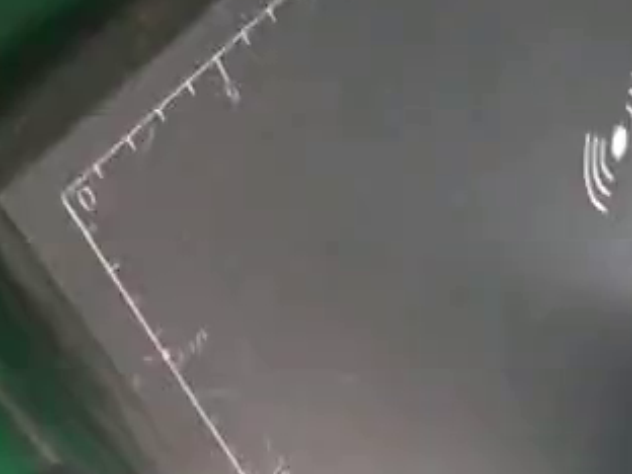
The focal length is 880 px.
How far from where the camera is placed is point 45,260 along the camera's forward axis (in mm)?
171

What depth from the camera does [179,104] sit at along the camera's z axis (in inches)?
7.50

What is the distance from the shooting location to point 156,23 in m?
0.190

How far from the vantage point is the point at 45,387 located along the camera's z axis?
7.90 inches

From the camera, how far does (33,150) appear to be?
16.9cm

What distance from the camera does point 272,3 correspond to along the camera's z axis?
20.7 cm

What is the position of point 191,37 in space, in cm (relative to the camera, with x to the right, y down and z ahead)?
(-2.7, -4.3, 19.1)

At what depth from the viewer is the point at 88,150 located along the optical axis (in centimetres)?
17.4

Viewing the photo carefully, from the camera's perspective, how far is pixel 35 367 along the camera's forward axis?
0.196 metres

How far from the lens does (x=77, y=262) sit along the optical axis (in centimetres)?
17.7
